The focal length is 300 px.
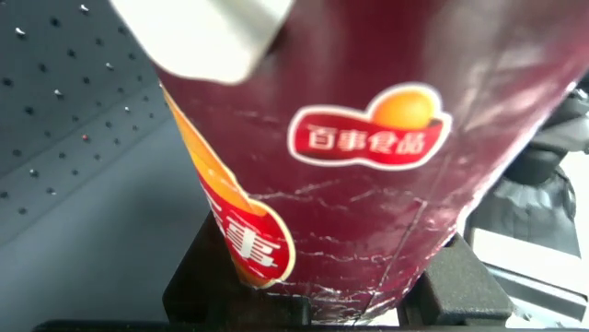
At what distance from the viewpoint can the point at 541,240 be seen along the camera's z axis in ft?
1.407

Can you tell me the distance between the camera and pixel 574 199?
472mm

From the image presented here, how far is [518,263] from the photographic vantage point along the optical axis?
15.89 inches

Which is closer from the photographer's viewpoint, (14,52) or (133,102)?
(14,52)

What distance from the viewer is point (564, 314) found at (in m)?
0.369

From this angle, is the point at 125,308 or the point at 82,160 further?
the point at 82,160

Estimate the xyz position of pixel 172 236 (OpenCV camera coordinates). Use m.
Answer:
(-0.108, 0.059, 0.267)

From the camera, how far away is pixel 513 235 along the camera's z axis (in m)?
0.433

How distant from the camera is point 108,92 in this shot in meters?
0.279

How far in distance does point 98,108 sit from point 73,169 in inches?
2.42

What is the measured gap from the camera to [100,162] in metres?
0.302

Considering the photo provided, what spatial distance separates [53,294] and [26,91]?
0.502 ft

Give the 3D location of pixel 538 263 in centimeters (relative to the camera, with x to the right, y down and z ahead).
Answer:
(33.4, 12.7, 40.4)

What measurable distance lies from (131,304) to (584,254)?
1.841 ft

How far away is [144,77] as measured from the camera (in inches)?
12.21

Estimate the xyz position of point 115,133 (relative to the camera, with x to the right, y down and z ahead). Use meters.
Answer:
(-0.181, -0.037, 0.305)

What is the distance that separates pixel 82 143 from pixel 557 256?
1.949 ft

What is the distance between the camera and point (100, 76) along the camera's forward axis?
0.875 feet

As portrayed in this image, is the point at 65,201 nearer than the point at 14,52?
No

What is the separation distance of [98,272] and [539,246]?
0.537 m

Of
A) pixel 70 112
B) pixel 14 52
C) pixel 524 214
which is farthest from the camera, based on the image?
pixel 524 214

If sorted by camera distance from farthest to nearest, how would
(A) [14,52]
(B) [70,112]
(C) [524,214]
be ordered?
(C) [524,214] → (B) [70,112] → (A) [14,52]

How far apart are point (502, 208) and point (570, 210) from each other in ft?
0.346
